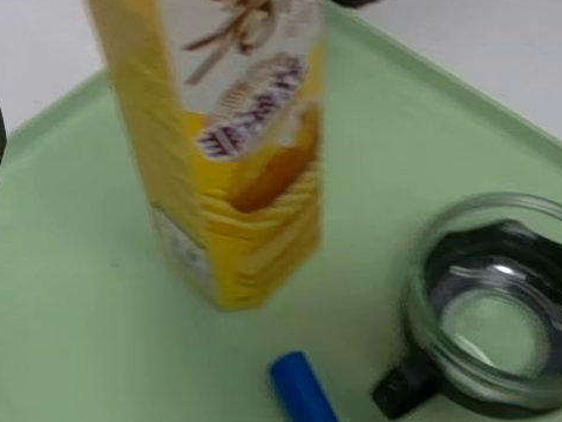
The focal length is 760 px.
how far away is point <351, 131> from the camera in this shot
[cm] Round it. 38 centimeters.
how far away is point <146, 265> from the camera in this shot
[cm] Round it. 34 centimeters.
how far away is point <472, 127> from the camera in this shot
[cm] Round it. 38 centimeters.
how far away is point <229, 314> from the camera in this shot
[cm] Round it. 33 centimeters.
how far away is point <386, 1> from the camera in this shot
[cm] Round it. 44 centimeters.
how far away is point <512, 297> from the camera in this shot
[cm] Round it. 32 centimeters.
